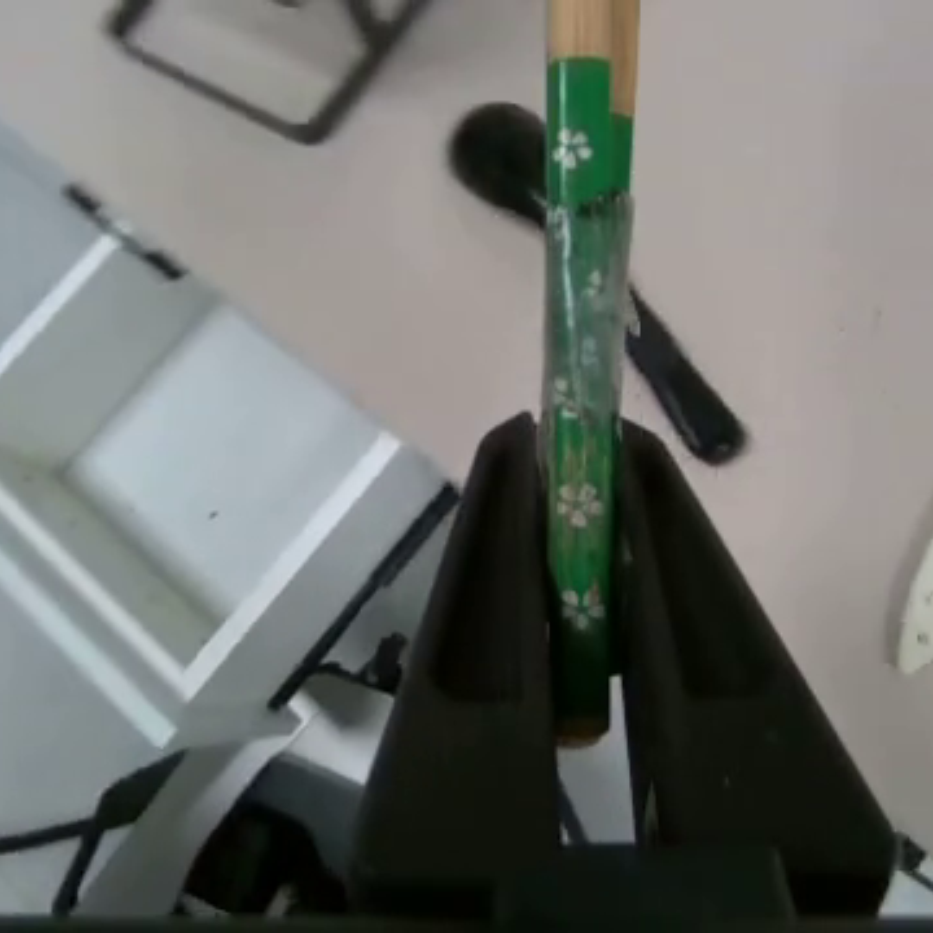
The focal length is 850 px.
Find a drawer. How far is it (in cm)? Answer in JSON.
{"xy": [149, 470], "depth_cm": 78.8}
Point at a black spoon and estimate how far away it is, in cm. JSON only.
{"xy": [501, 130], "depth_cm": 31.8}
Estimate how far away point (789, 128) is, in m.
0.322
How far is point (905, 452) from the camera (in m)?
0.283
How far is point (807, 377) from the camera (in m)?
0.295
